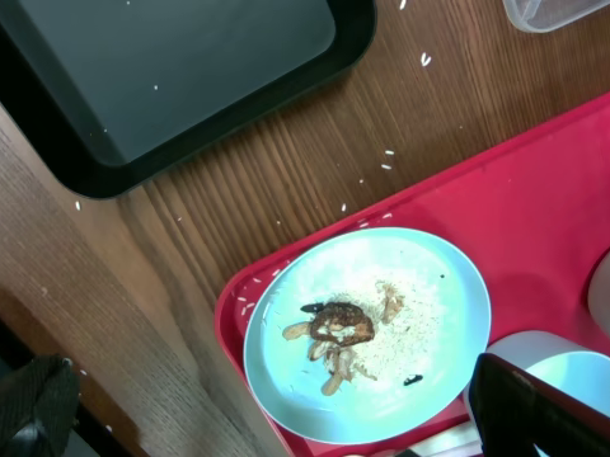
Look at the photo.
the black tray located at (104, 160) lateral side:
left
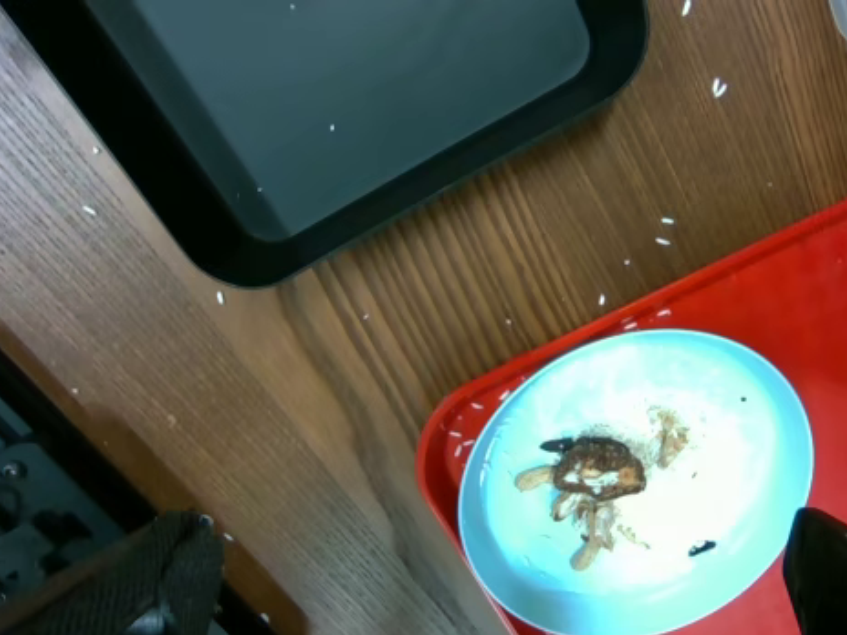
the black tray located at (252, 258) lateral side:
left
